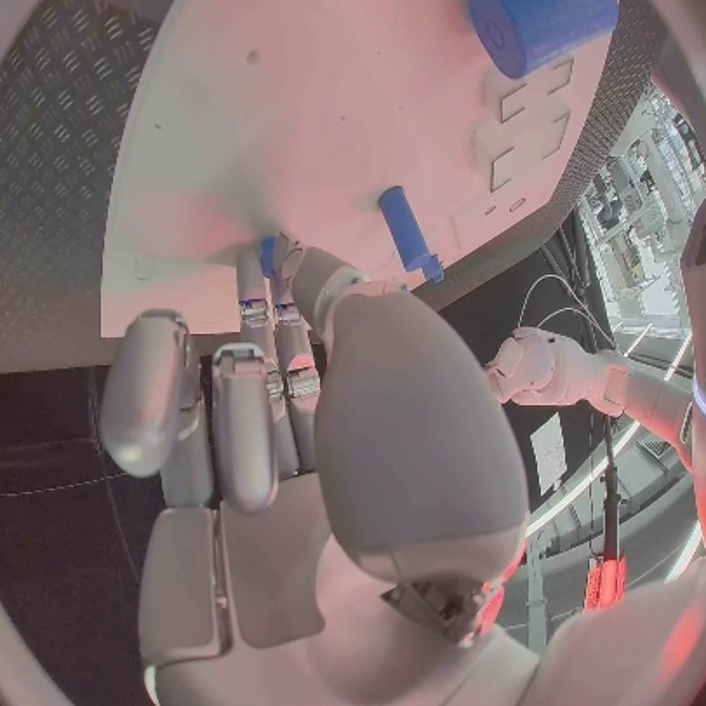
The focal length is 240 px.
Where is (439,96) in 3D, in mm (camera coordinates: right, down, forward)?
(43, -97, 81)

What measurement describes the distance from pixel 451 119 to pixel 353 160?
0.193ft

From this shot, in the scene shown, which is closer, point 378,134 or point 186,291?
point 378,134

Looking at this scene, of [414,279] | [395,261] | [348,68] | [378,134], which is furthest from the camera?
[414,279]

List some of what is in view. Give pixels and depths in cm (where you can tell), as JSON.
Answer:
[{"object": "peg", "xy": [404, 232], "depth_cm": 11.6}, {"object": "cylinder", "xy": [543, 11]}, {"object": "board", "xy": [334, 89], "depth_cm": 6.7}]

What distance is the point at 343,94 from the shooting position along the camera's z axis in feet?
0.231

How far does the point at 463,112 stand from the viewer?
0.302ft

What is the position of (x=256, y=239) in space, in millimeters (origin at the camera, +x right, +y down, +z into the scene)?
(-58, -55, 127)

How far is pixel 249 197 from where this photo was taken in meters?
0.098

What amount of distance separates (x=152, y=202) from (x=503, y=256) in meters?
0.604

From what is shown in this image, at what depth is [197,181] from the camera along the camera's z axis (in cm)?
7.6

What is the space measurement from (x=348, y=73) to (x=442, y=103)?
0.176 ft

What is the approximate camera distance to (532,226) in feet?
1.159

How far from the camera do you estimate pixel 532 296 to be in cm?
66.4

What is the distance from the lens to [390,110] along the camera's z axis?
0.083 meters

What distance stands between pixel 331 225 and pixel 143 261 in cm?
11.9

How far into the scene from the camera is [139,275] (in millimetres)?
101
